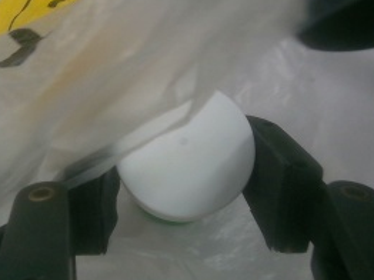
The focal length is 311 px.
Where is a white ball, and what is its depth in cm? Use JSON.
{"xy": [189, 167], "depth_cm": 7.0}
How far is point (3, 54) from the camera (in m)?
0.15
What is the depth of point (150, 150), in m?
0.07
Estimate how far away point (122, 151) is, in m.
0.07
